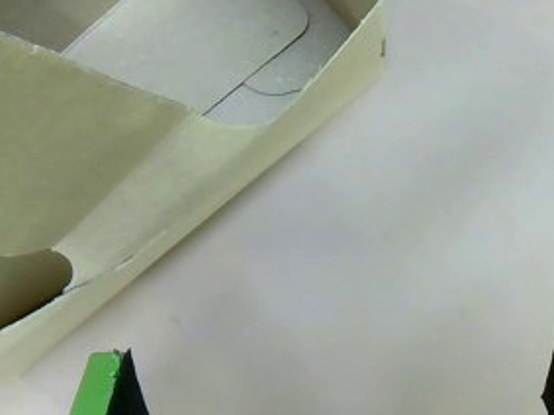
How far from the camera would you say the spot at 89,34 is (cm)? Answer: That's 25.6 cm.
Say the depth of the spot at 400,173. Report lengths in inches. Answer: The spot at 400,173 sits about 9.3 in away.
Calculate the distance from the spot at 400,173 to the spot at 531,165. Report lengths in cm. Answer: My estimate is 4.5 cm.
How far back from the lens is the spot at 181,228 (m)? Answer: Roughly 0.222 m.
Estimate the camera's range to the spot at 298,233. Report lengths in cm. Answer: That's 24.2 cm.
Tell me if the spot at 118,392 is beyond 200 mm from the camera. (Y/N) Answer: N
